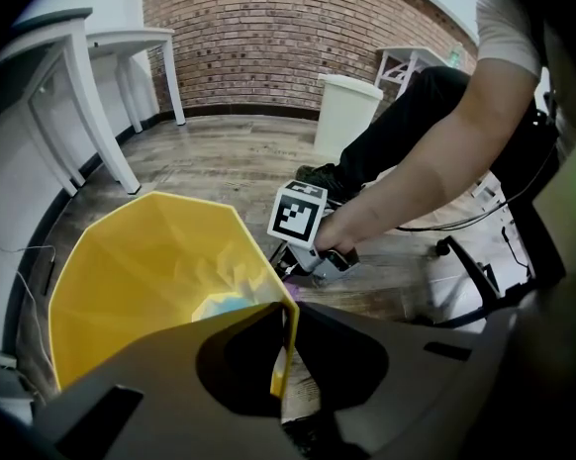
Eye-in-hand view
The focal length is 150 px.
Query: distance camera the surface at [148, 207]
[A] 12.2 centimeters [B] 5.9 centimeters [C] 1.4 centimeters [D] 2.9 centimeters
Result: A
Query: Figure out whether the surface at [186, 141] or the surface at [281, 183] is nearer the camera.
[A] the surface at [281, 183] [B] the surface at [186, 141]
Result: A
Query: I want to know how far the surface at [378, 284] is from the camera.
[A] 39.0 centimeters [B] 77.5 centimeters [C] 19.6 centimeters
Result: A
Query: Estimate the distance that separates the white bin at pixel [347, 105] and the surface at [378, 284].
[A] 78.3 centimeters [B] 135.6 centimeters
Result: A
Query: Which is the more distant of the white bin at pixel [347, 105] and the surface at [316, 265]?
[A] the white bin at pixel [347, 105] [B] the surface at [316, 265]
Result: A
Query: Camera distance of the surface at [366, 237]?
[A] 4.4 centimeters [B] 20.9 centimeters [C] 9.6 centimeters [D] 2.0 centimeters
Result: B
